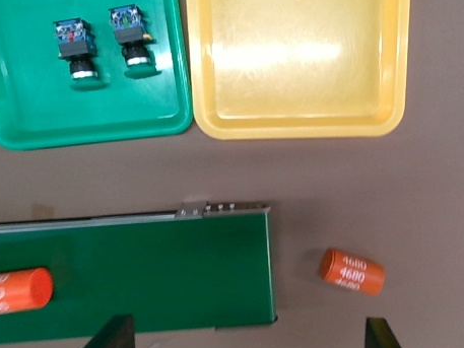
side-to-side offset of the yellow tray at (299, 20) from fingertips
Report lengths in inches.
I'd say 1.5 inches right.
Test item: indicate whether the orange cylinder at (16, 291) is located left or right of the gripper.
Left.
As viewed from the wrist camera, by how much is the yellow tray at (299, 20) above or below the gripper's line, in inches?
Offset is 8.9 inches up.
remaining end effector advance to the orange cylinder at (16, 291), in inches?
Something like 11.2 inches.
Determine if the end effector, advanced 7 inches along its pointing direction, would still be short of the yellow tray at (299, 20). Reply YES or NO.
YES
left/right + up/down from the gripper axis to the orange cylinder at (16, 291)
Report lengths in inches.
Move the gripper 11.6 inches left and 3.9 inches down.
